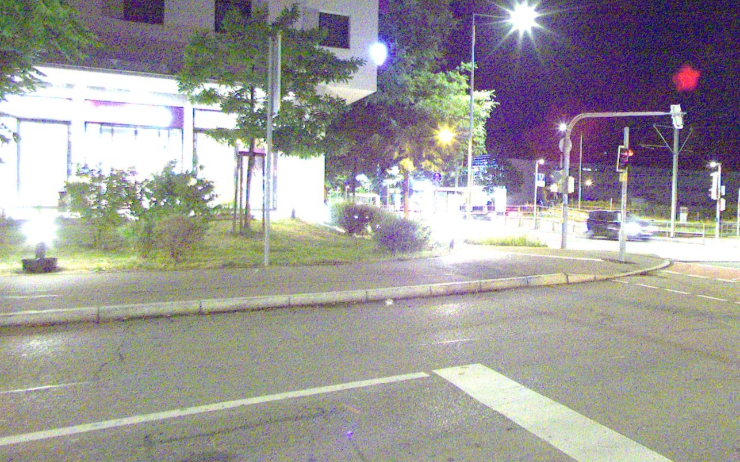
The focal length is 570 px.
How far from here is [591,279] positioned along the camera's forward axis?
1033 cm

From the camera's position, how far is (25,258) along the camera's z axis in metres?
8.73

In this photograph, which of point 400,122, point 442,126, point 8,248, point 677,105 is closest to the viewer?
point 8,248

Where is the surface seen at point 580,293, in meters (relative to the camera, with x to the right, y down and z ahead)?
(3.32, 0.96, 8.63)

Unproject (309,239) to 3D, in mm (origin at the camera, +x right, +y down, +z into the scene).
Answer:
(-1365, 177, 13472)

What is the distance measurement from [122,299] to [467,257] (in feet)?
21.0

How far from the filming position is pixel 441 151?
31444 mm

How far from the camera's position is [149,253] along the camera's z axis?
1028cm

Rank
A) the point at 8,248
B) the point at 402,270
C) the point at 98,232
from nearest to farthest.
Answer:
the point at 402,270, the point at 8,248, the point at 98,232

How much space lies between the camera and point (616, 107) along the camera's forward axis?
22.1 m

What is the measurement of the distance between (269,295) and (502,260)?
520 cm

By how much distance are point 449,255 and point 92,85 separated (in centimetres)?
1400

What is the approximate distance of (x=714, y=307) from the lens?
24.5ft

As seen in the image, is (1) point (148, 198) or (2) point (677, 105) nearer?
(1) point (148, 198)

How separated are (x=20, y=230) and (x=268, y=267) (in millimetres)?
6973

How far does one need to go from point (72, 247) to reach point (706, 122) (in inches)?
1455

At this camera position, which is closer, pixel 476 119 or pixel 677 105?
pixel 677 105

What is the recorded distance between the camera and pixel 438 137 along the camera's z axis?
30.8m

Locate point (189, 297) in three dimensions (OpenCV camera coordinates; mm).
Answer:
(-2142, 768, 7192)

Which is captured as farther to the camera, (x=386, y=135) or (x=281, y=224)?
(x=386, y=135)

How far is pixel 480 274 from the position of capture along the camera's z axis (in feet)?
30.9

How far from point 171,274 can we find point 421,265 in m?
4.11

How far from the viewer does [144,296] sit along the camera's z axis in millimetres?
7212
